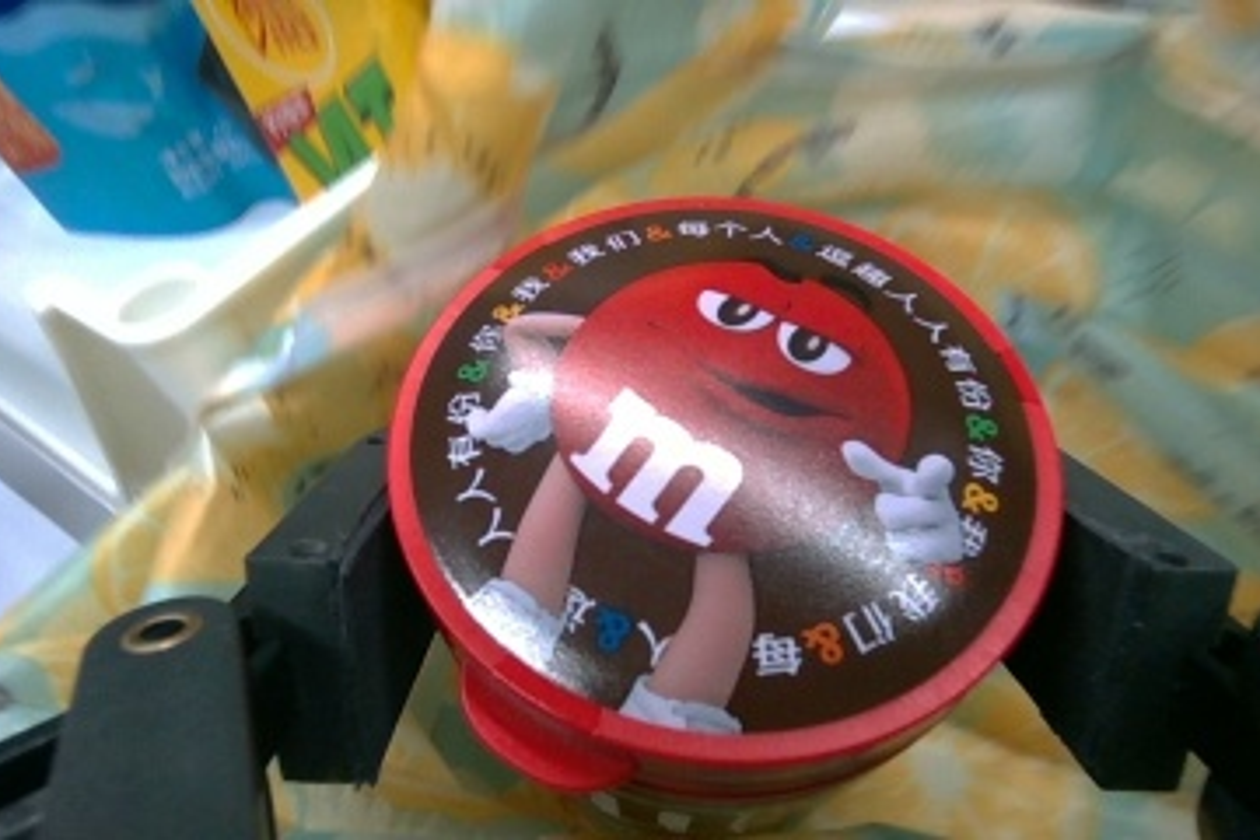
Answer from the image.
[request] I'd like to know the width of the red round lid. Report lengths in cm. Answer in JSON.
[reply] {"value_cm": 6.4}
